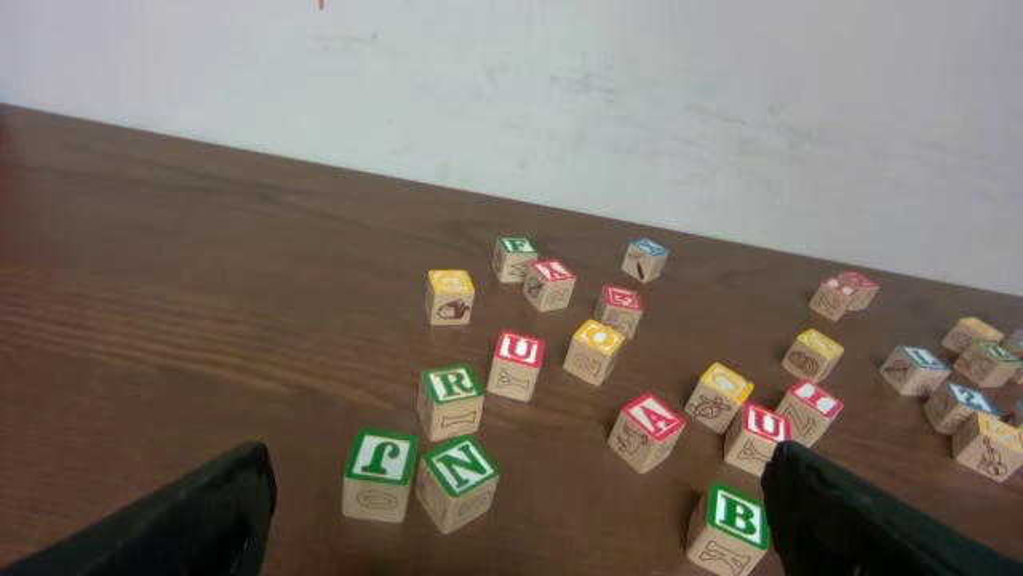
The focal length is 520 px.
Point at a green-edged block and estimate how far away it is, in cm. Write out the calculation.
Position in the image: (381, 461)
Edges: (351, 452), (415, 461)
Size in pixels = sqrt((415 - 351)**2 + (461 - 452)**2) = 65 px
True size ~ 3.0 cm
Distance = focal length * true size / size in pixels = 520 * 3.0 / 65 = 24.0 cm
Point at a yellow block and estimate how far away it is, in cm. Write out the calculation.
Position in the image: (720, 376)
Edges: (709, 371), (749, 394)
Size in pixels = sqrt((749 - 709)**2 + (394 - 371)**2) = 46 px
True size ~ 2.9 cm
Distance = focal length * true size / size in pixels = 520 * 2.9 / 46 = 32.8 cm
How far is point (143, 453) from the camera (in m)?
0.259
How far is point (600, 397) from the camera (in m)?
0.359
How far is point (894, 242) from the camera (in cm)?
64.3
